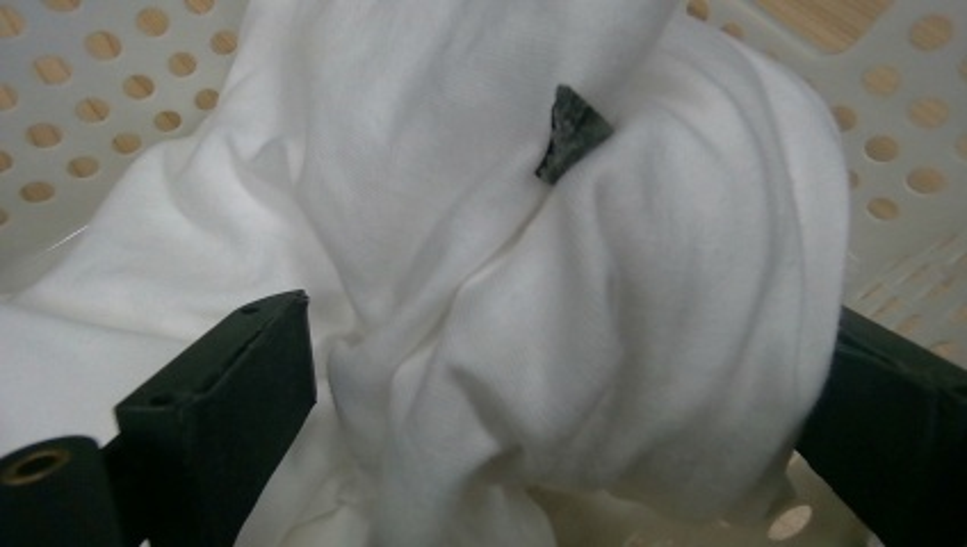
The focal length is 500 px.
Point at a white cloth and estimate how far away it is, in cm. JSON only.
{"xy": [575, 329], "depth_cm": 5.7}
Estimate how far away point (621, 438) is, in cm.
6.5
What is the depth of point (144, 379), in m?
0.091
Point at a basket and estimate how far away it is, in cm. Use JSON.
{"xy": [112, 64], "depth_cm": 14.9}
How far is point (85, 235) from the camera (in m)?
0.117
